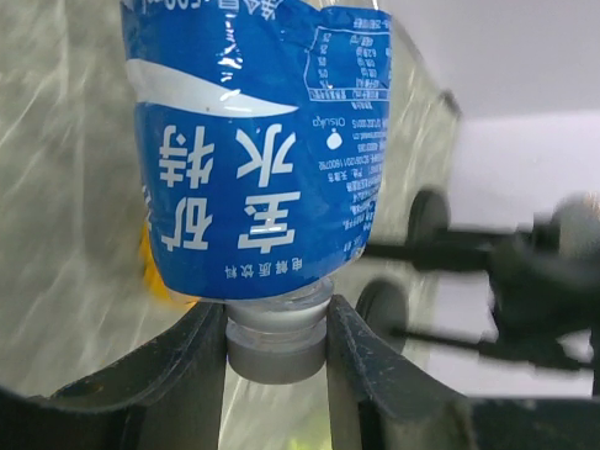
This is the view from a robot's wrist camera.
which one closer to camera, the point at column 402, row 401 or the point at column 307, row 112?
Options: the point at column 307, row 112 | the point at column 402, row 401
the point at column 402, row 401
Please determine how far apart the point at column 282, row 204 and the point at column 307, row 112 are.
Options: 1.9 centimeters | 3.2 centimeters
1.9 centimeters
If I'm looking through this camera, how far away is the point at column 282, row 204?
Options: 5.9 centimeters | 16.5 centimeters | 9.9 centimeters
9.9 centimeters
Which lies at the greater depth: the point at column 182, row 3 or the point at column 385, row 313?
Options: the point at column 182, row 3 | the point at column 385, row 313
the point at column 385, row 313
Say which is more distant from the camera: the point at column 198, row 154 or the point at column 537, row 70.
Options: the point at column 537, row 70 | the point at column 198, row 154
the point at column 537, row 70
